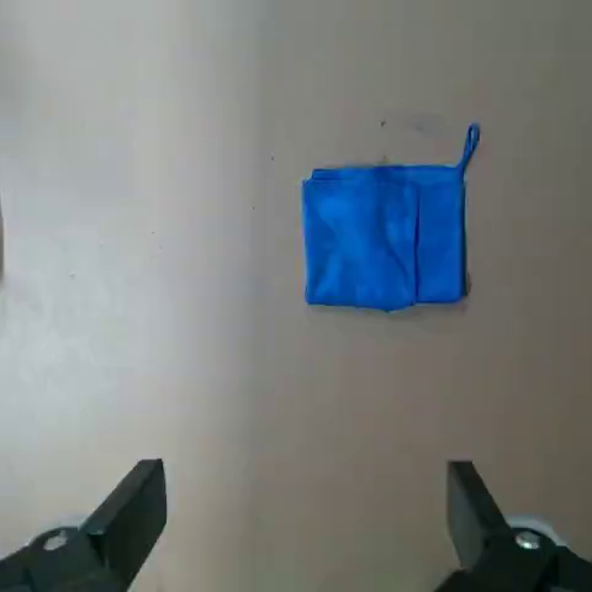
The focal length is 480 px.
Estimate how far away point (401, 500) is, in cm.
57.3
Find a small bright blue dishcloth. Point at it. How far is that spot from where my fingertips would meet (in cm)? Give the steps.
Where the fingertips would meet: pixel (309, 465), depth ≈ 15.6 cm
Small bright blue dishcloth: pixel (385, 227), depth ≈ 50.5 cm
Ahead = object depth − fingertip depth = 50.5 − 15.6 = 34.9 cm
Right of the fingertips ≈ 6.1 cm
Down from the fingertips ≈ -12.9 cm
Total distance = √(ahead² + right² + down²) = √(34.9² + 6.1² + (-12.9)²) = 37.7 cm
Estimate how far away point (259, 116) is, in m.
0.50
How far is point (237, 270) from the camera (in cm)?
53.1
